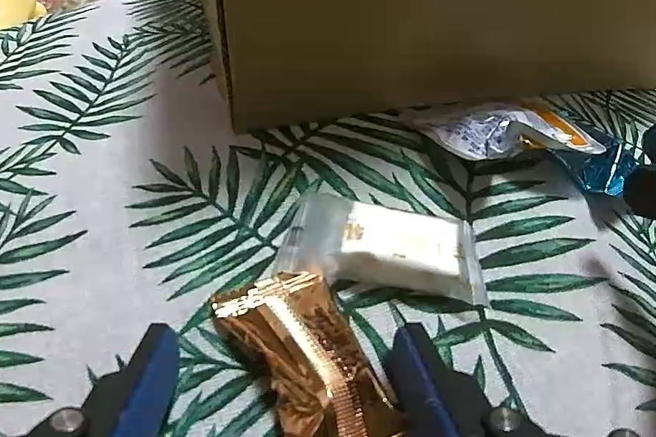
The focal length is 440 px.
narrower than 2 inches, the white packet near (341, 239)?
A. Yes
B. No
A. Yes
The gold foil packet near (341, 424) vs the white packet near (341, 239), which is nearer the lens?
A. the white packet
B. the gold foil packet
B. the gold foil packet
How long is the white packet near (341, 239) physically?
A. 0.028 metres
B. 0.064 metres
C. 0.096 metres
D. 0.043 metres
B. 0.064 metres
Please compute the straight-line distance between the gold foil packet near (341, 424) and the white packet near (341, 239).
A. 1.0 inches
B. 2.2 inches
B. 2.2 inches
